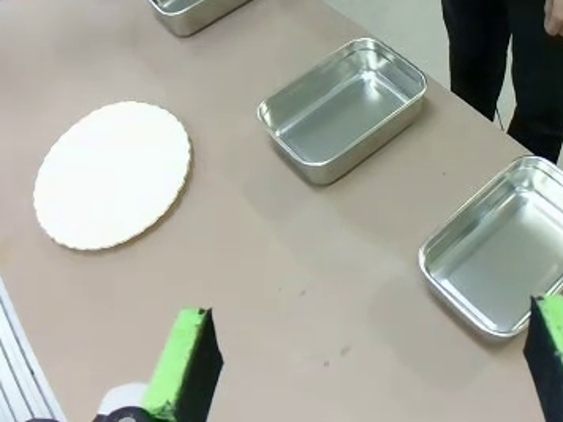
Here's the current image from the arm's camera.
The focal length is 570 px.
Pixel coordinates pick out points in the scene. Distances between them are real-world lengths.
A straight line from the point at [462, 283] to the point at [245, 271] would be 229 millimetres long.
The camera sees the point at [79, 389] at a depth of 584 millimetres.
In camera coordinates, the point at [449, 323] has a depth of 541 millimetres.
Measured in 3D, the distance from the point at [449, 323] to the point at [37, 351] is 462 millimetres.
